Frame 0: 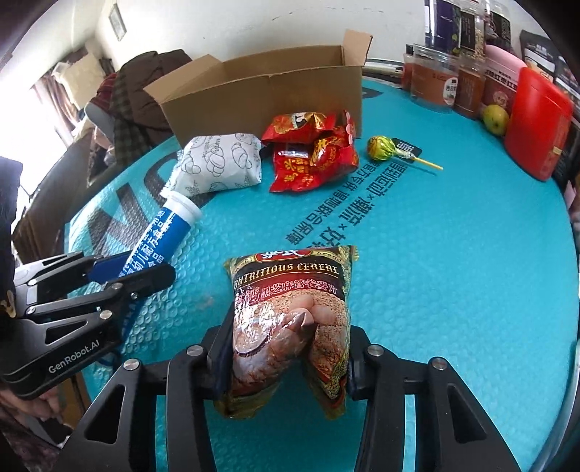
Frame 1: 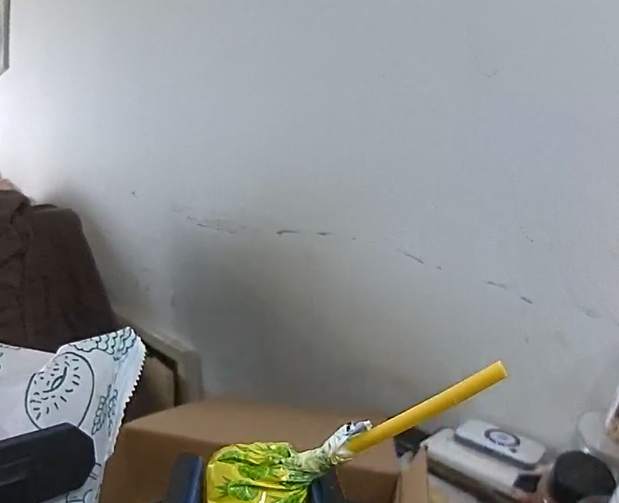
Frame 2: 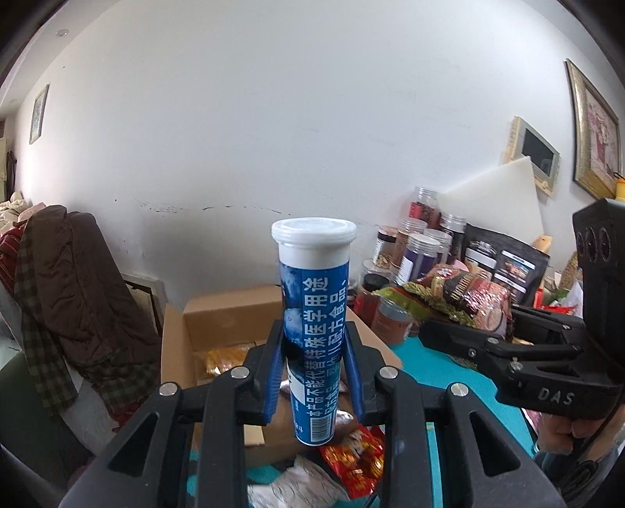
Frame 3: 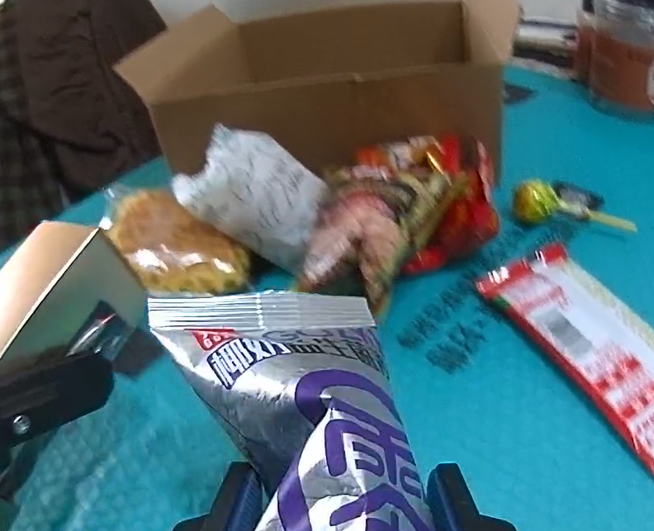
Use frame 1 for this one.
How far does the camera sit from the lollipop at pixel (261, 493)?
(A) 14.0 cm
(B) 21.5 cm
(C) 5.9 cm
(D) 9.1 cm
D
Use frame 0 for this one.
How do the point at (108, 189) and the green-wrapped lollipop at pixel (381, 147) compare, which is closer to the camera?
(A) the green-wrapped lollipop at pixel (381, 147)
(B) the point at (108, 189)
A
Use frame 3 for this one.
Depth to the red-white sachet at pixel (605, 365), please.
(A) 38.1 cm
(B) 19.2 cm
B
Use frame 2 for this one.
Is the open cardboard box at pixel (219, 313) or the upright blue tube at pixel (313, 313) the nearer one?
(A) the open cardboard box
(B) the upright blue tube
B
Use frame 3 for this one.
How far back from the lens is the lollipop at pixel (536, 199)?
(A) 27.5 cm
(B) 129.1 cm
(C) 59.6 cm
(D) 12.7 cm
A
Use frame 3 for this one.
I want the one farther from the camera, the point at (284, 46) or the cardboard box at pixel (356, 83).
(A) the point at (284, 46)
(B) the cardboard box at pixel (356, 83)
A
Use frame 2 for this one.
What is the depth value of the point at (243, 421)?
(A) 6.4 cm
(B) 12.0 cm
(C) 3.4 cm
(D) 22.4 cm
A
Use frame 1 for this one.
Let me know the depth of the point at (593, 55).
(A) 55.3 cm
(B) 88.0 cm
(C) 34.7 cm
C
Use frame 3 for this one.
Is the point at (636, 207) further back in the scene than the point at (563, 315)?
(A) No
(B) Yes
B
